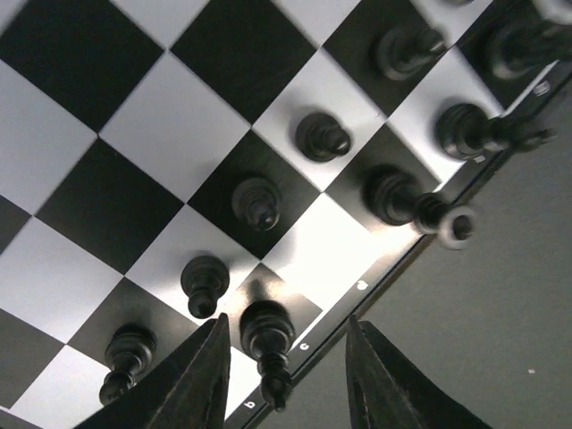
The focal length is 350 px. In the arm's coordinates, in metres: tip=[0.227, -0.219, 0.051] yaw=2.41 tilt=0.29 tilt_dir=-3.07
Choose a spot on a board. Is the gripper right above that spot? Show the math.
Board: at (139, 105)
Spot straight below the gripper: (273, 291)
Error right in the picture ≈ -0.038 m
Error up in the picture ≈ 0.062 m
Picture right, in the arm's axes = (cos(yaw), sin(yaw)) = (cos(2.41), sin(2.41)) = (-0.744, 0.668)
Picture up, in the arm's axes = (-sin(yaw), cos(yaw)) = (-0.668, -0.744)
Move = error right · picture right + error up · picture up = -0.038 · (-0.744, 0.668) + 0.062 · (-0.668, -0.744) = (-0.013, -0.072) m
New position = tip + move = (0.227, -0.219) + (-0.013, -0.072) = (0.214, -0.291) m
Distance to move = √((-0.013)² + (-0.072)²) = 0.073 m
Lined up (within 0.02 m)? 0.073 ≥ 0.02, so no
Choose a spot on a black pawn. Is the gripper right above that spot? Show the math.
Black pawn: at (206, 277)
Spot straight below the gripper: (273, 291)
Error right in the picture ≈ -0.022 m
Error up in the picture ≈ 0.011 m
Picture right, in the arm's axes = (cos(yaw), sin(yaw)) = (cos(2.41), sin(2.41)) = (-0.744, 0.668)
Picture up, in the arm's axes = (-sin(yaw), cos(yaw)) = (-0.668, -0.744)
Move = error right · picture right + error up · picture up = -0.022 · (-0.744, 0.668) + 0.011 · (-0.668, -0.744) = (0.009, -0.023) m
New position = tip + move = (0.227, -0.219) + (0.009, -0.023) = (0.236, -0.242) m
Distance to move = √(0.009² + (-0.023)²) = 0.025 m
Lined up (within 0.02 m)? 0.025 ≥ 0.02, so no
